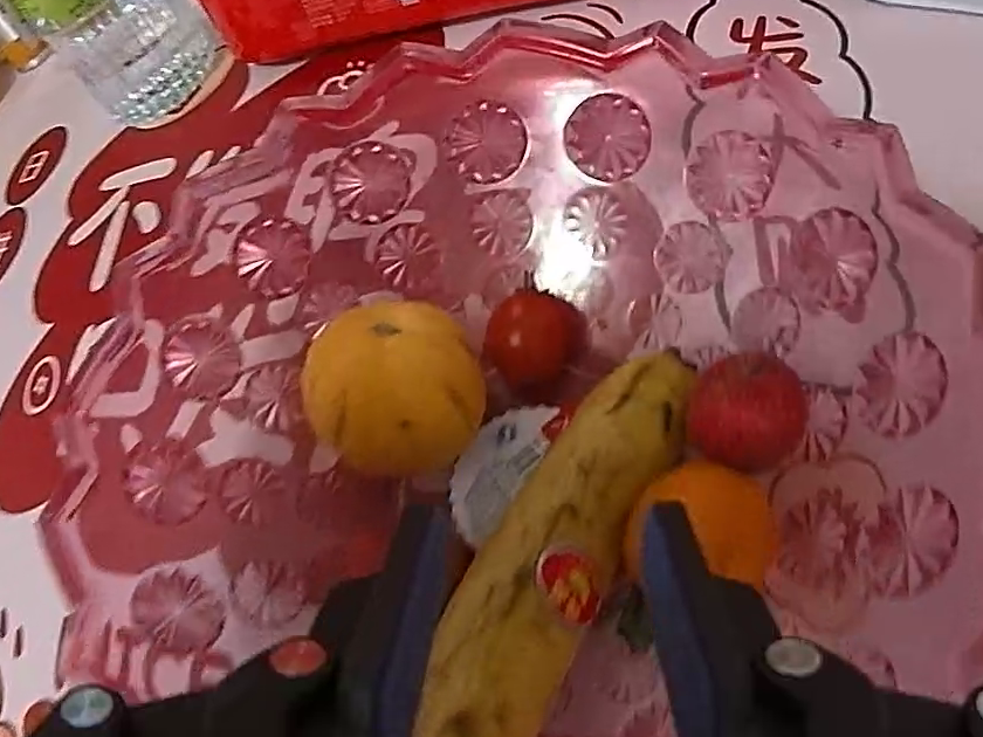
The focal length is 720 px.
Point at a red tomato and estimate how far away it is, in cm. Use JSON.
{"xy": [535, 325], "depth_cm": 22.8}
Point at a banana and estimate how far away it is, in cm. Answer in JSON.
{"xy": [515, 621], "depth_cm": 16.7}
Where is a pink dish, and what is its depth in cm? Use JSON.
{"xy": [685, 193], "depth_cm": 22.8}
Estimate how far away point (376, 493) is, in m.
0.233
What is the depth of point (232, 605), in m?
0.192
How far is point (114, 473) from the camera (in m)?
0.189
